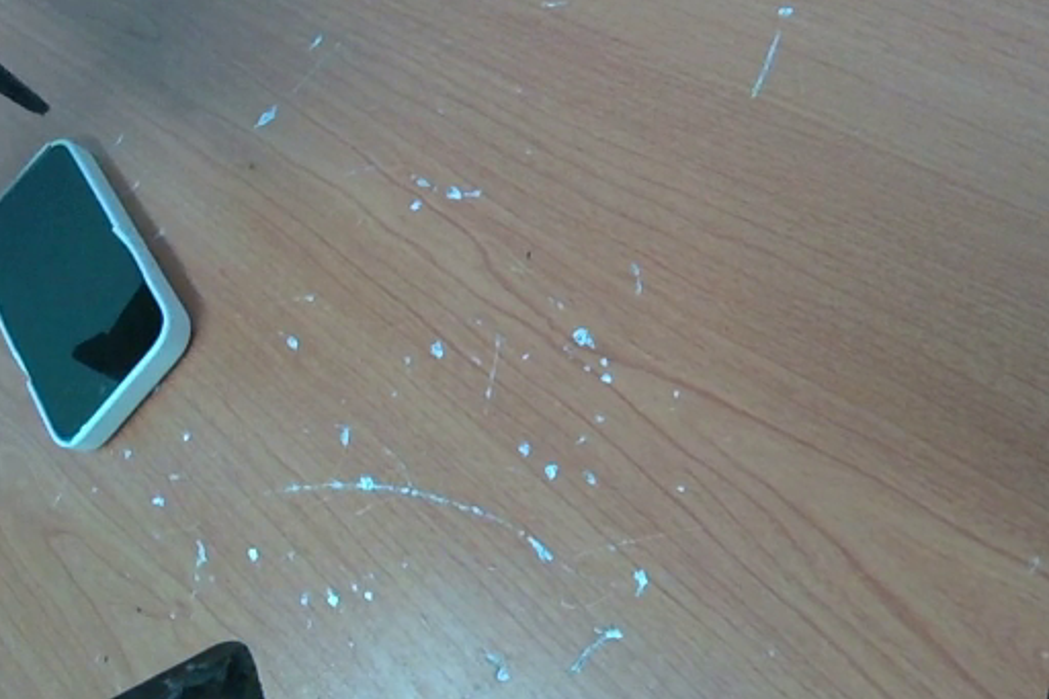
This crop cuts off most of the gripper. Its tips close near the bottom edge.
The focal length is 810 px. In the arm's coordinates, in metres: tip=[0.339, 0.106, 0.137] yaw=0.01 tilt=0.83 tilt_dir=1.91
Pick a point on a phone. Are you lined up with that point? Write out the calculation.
Phone: pixel (82, 288)
Where the gripper would land if lowered straight down: (821, 656)
Offset right in the image ≈ -0.302 m
Offset up in the image ≈ 0.150 m
Image right, in the arm's axes = (cos(yaw), sin(yaw)) = (cos(0.01), sin(0.01)) = (1.000, 0.010)
Image up, in the arm's axes = (-sin(yaw), cos(yaw)) = (-0.010, 1.000)
Move = offset right × image right + offset up × image up = -0.302 × (1.000, 0.010) + 0.150 × (-0.010, 1.000) = (-0.303, 0.147) m
Target = tip + move = (0.339, 0.106) + (-0.303, 0.147) = (0.036, 0.253) m
Length of the move = √((-0.303)² + 0.147²) = 0.337 m
Lined up (within 0.02 m)? 0.337 ≥ 0.02, so no
